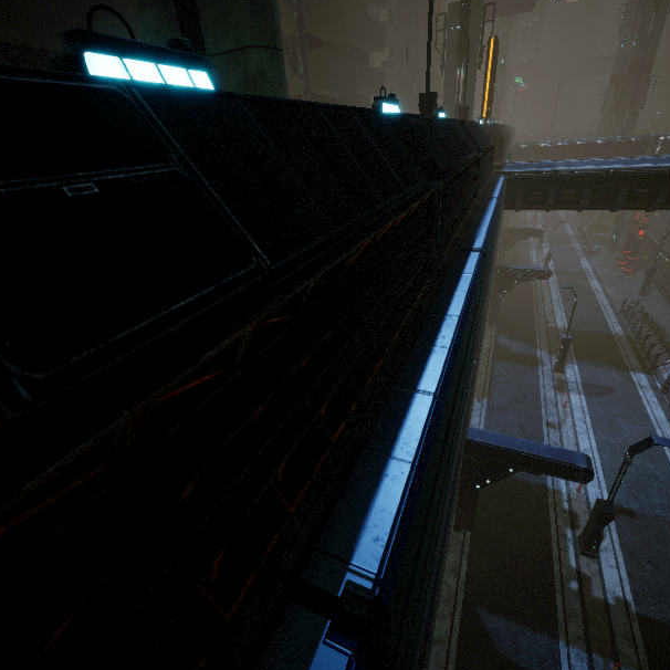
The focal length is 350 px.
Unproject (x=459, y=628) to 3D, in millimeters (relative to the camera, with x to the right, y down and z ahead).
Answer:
(3950, 9299, 11276)

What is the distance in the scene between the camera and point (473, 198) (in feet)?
29.7

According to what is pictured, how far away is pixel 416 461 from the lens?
2368mm

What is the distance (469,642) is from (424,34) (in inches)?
1936

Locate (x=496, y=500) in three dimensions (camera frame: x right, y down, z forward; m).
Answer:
(6.87, 7.00, 14.98)

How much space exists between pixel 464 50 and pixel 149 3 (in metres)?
25.7

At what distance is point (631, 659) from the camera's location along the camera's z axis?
1030 cm

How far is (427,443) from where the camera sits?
254cm

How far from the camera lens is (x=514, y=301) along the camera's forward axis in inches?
1249

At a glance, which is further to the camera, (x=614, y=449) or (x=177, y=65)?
(x=614, y=449)

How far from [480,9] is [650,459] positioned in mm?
27644

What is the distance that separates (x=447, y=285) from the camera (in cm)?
495

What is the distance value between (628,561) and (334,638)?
16.5 meters

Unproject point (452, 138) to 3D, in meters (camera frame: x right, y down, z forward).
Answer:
(2.27, -3.77, 6.73)

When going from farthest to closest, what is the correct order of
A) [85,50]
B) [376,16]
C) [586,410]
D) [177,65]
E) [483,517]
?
[376,16] > [586,410] > [483,517] > [177,65] > [85,50]

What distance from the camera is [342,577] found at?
1762mm

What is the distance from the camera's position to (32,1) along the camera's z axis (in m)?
8.42

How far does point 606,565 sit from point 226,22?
18.3 meters

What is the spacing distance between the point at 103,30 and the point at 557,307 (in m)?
33.1

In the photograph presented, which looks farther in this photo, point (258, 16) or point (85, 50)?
point (258, 16)

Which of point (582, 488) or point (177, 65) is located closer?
point (177, 65)

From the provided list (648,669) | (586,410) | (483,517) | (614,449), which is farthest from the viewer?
(586,410)

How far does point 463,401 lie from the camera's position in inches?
260
